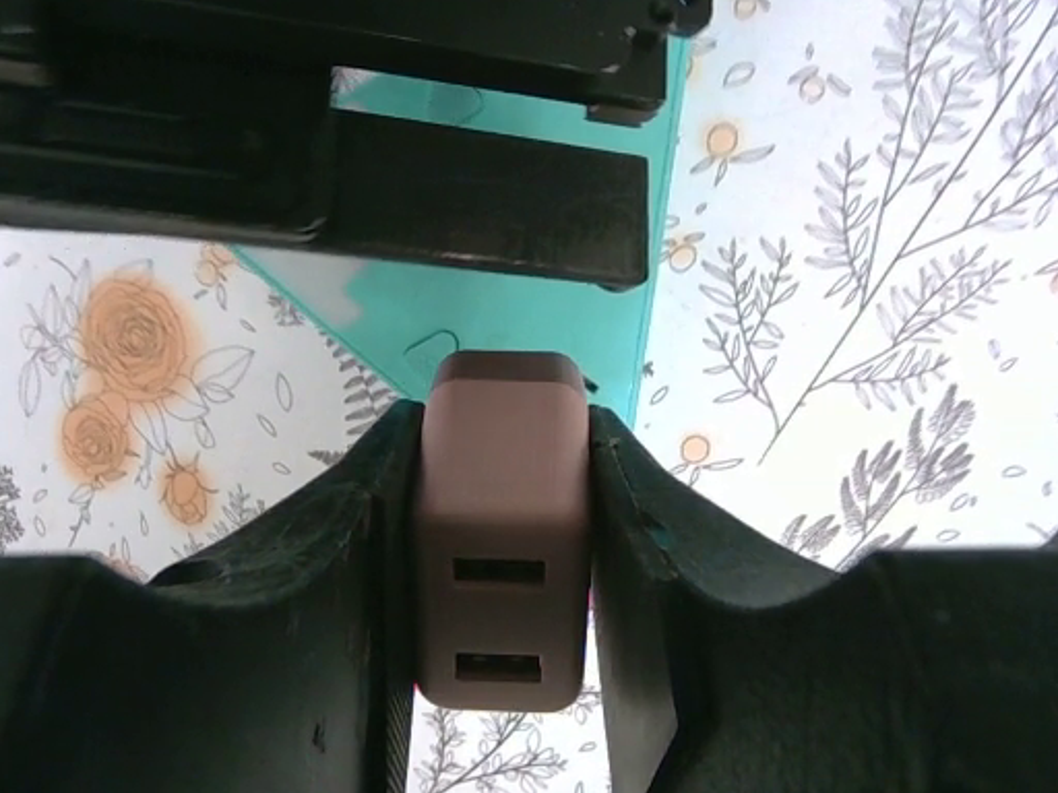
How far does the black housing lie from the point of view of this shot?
0.094m
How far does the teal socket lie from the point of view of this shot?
0.206m
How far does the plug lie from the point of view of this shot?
0.108m
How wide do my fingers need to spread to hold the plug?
0.024m
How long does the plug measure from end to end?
0.056m
